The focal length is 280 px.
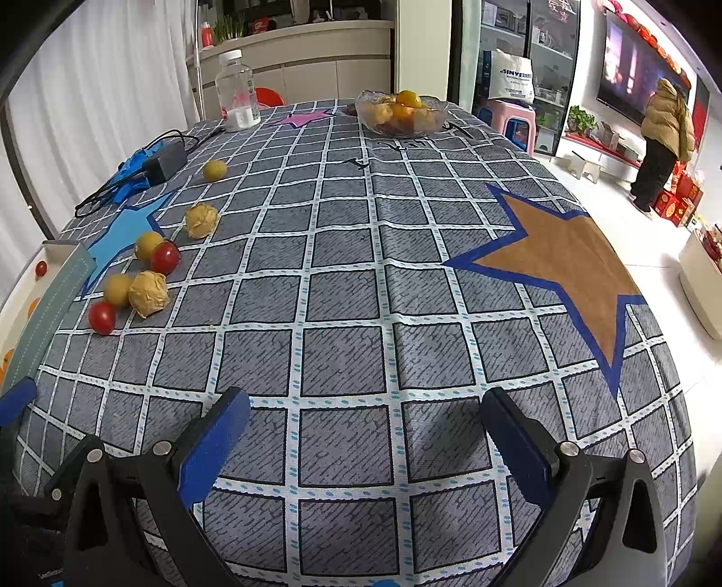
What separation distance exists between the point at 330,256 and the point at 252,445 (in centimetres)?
11.4

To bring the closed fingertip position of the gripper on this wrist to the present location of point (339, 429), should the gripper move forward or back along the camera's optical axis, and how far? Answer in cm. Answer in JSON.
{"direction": "back", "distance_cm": 2.3}

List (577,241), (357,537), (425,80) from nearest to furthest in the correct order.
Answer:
(357,537), (577,241), (425,80)

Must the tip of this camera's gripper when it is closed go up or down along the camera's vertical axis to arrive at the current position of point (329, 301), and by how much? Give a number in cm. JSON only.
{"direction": "up", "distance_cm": 4.0}

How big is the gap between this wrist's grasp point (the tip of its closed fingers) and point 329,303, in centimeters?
4.7

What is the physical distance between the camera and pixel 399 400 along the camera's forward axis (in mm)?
113

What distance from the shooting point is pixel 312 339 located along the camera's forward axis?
13.2cm

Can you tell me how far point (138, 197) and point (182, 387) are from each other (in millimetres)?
326

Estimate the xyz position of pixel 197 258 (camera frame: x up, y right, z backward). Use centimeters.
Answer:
(3.7, -12.1, -17.4)

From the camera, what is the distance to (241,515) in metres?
0.08

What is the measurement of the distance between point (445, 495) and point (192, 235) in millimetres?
227

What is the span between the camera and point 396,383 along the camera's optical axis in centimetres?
11.8

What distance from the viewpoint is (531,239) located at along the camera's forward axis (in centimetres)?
17.5

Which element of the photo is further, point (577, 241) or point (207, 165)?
point (207, 165)

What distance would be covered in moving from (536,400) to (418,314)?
74mm

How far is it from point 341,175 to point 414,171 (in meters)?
0.07

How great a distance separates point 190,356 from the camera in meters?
0.13

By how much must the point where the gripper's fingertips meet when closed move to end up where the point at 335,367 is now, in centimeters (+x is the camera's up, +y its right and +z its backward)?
(1.0, -1.4, 0.6)

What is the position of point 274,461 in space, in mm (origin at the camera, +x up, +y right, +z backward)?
(-62, -36, -97)

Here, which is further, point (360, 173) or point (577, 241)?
point (360, 173)

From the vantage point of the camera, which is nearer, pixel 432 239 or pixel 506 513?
pixel 506 513

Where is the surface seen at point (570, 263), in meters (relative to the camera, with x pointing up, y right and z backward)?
(0.033, 0.147, -0.157)

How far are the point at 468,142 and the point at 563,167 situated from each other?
2223 millimetres

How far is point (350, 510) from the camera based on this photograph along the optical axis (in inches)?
3.39

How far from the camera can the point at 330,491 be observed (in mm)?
91

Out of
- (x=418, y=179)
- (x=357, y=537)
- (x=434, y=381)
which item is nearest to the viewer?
(x=357, y=537)

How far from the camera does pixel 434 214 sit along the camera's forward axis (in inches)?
7.62
